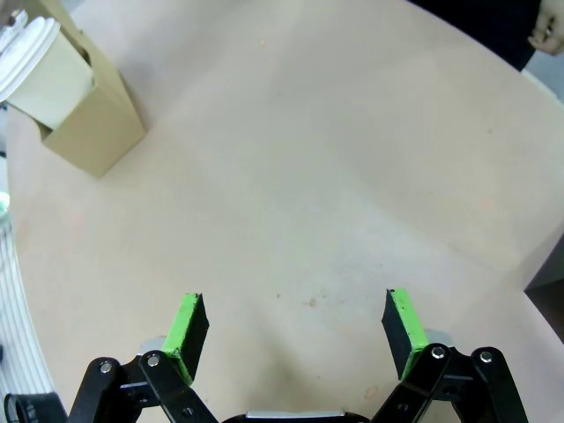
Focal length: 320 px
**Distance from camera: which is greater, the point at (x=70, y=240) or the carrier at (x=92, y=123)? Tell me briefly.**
That would be the point at (x=70, y=240).

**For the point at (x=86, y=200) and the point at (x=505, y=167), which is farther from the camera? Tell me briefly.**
I think the point at (x=86, y=200).

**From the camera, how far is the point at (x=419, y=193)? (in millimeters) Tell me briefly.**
Roughly 234 mm from the viewpoint.

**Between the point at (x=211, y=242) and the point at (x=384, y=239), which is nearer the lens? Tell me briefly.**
The point at (x=384, y=239) is nearer.

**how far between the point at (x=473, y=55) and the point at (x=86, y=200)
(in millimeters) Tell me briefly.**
They're about 456 mm apart.

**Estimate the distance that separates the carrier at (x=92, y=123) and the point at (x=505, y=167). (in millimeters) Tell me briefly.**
I'd say 381 mm.

